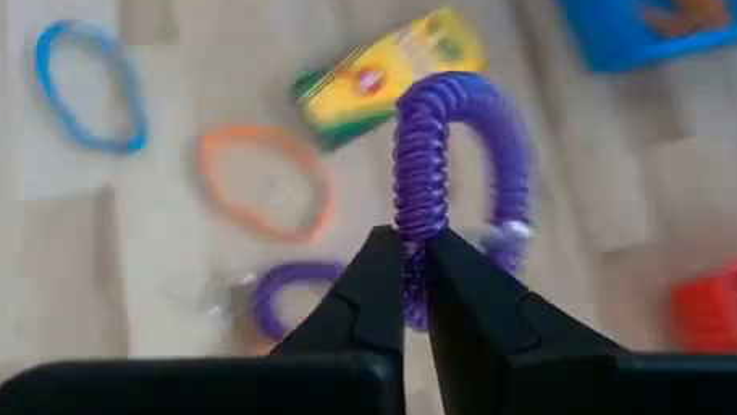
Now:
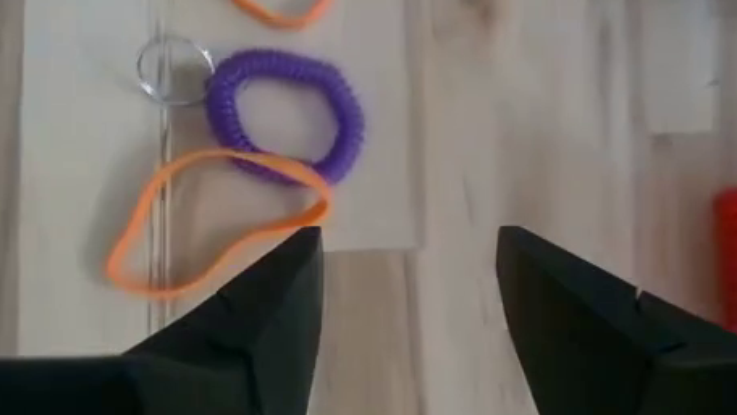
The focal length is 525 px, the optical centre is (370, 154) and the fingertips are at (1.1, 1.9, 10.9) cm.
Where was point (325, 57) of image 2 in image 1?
[329, 256]
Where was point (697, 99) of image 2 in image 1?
[632, 214]
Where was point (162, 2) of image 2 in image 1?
[214, 244]
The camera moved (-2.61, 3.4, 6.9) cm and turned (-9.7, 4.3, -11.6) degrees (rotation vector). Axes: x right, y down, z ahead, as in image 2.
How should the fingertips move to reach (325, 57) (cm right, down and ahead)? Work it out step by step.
In image 1: (329, 256)
Lens distortion: small
Without the rotation = (329, 256) rotated by (9.7, -4.3, 11.6) degrees = (280, 153)
Parallax in y = 153 - 57 = 96 px
Pixels from centre = 153 - 154 = -1 px
Depth = (focal length * move down - pixels from centre * move ahead) / parallax = (525 * 3.4 - (-1) * 6.9) / 96 = (1785 - (-6.9)) / 96 = 1791.9 / 96 = 18.7 cm
Right of the camera = (x - centre x) * depth / focal length = (325 - 370) * 18.7 / 525 = -1.6 cm
Down from the camera = (y - centre y) * depth / focal length = (57 - 154) * 18.7 / 525 = -3.5 cm
From the fingertips = (right, down, depth) - fingertips = (-1.6, -3.5, 18.7) - (1.1, 1.9, 10.9) = (-2.7, -5.4, 7.8) cm
Is that point where the fingertips would close? no
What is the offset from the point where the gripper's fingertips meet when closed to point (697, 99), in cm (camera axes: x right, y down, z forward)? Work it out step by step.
In image 1: (632, 214)
Lens distortion: small
Without the rotation = (632, 214) rotated by (9.7, -4.3, 11.6) degrees = (574, 170)
Parallax in x = 574 - 697 = -123 px
Pixels from centre = 574 - 370 = 204 px
Depth = (focal length * move right - pixels from centre * move ahead) / parallax = (525 * (-2.61) - 204 * 6.9) / (-123) = (-1370.25 - 1407.6) / (-123) = -2777.85 / (-123) = 22.6 cm
Right of the camera = (x - centre x) * depth / focal length = (697 - 370) * 22.6 / 525 = 14.1 cm
Down from the camera = (y - centre y) * depth / focal length = (99 - 154) * 22.6 / 525 = -2.4 cm
From the fingertips = (right, down, depth) - fingertips = (14.1, -2.4, 22.6) - (1.1, 1.9, 10.9) = (13.0, -4.3, 11.7) cm
Is that point where the fingertips would close? no
